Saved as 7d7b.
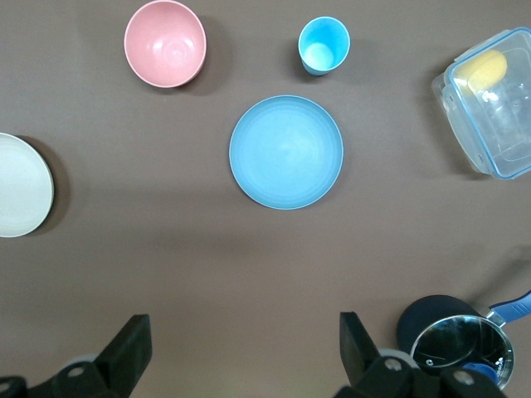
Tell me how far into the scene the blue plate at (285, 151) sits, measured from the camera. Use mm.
585mm
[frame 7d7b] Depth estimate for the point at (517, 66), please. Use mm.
472mm
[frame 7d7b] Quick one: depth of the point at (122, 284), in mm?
642mm
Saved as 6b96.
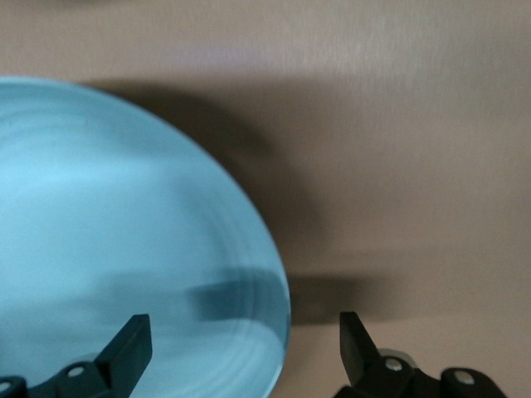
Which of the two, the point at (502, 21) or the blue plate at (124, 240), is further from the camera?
the blue plate at (124, 240)
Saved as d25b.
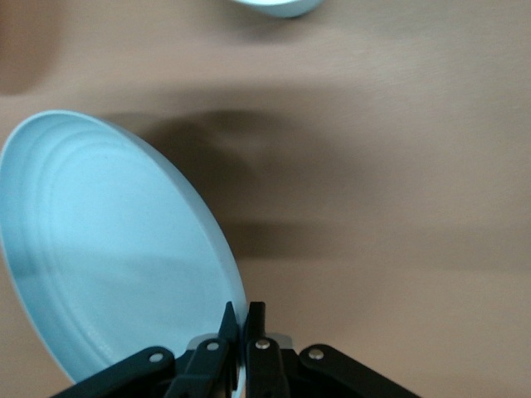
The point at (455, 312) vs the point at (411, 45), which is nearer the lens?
the point at (411, 45)
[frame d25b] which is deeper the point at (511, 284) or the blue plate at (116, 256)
the point at (511, 284)
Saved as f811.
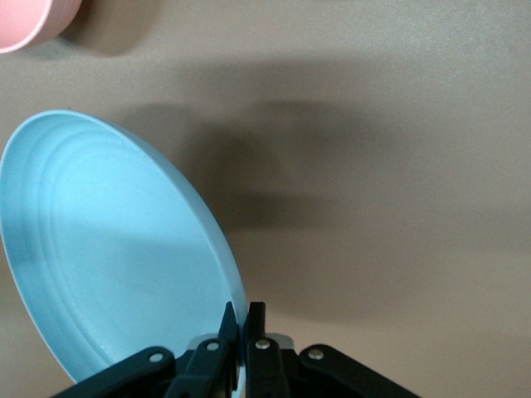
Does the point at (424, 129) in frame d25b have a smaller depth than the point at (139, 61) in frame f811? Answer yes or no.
yes
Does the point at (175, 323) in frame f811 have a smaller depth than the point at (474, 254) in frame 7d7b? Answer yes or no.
yes
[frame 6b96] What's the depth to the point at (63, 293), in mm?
169mm
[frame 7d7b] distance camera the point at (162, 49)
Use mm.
565mm
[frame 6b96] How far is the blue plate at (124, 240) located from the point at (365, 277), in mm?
120mm
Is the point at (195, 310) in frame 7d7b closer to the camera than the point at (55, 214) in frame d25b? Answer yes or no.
no
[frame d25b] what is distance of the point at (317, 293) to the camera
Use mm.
258mm
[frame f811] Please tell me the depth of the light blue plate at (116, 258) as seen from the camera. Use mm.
209mm
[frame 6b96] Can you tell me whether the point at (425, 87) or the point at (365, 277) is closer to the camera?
the point at (425, 87)
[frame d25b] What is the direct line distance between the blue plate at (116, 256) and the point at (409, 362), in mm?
247mm
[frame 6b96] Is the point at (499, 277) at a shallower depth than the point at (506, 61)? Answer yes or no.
no
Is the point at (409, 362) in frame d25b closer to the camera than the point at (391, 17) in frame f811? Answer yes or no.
no
